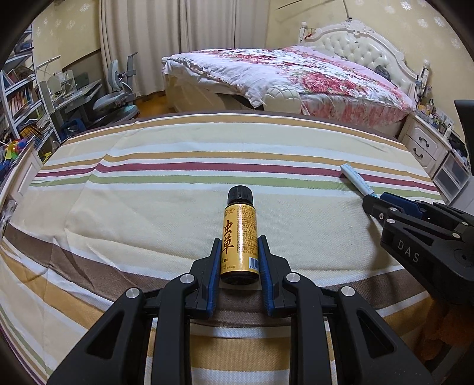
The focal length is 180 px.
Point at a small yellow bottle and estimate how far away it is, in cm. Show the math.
Position in the image: (239, 237)
Opposite edges: (222, 234), (257, 236)
Span in pixels = √((257 - 222)² + (236 - 234)²) = 35 px
True span ≈ 2.2 cm
Distance from the camera = focal length · true span / span in pixels = 180 · 2.2 / 35 = 11.3 cm
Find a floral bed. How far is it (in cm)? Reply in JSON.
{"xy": [296, 77], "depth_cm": 43.4}
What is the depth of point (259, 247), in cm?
10.7
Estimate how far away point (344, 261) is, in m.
0.117
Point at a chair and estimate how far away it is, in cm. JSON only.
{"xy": [115, 101], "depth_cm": 133.3}
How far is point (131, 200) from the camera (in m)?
0.152
